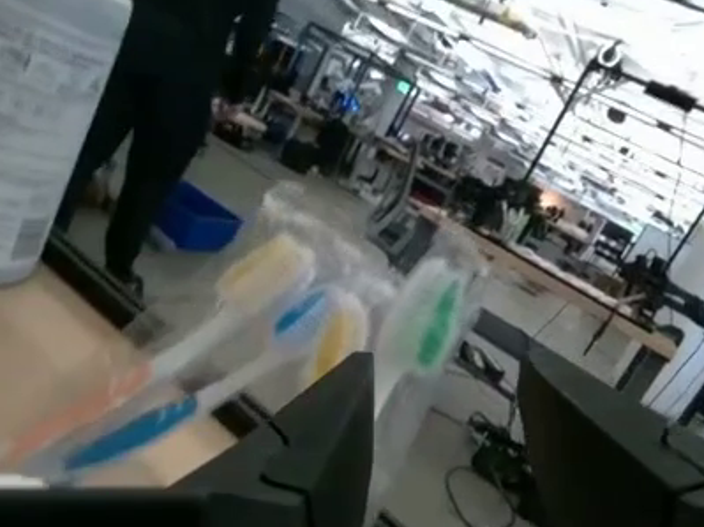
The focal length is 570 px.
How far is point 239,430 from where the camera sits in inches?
14.63

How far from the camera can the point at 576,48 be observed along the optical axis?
4.52 m

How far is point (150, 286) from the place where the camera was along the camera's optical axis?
8.085ft

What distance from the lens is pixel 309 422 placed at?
0.242ft

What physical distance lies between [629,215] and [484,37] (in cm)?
206.7

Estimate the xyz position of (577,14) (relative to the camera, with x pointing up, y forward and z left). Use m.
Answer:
(1.987, 4.449, -1.808)

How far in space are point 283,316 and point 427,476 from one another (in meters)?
2.10

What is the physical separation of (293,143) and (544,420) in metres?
5.49

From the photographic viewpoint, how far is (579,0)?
4432 mm

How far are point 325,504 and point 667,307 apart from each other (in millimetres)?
2913

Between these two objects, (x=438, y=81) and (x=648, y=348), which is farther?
(x=438, y=81)

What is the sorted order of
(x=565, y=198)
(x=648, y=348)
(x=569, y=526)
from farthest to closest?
(x=565, y=198), (x=648, y=348), (x=569, y=526)

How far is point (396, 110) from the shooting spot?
5109mm

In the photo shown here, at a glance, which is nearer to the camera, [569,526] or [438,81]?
[569,526]

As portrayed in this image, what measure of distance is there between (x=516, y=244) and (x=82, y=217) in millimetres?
2113

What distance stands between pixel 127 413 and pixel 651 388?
253.0 cm

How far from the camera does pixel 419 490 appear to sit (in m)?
1.99

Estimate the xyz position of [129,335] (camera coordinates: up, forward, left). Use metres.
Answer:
(-0.053, 0.419, 0.159)

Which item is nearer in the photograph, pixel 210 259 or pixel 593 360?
pixel 593 360

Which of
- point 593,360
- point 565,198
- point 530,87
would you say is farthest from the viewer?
point 530,87

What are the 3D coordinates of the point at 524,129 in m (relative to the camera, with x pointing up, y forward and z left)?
(1.124, 4.711, -1.458)

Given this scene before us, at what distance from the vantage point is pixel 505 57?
15.646ft

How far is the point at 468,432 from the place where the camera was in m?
2.62
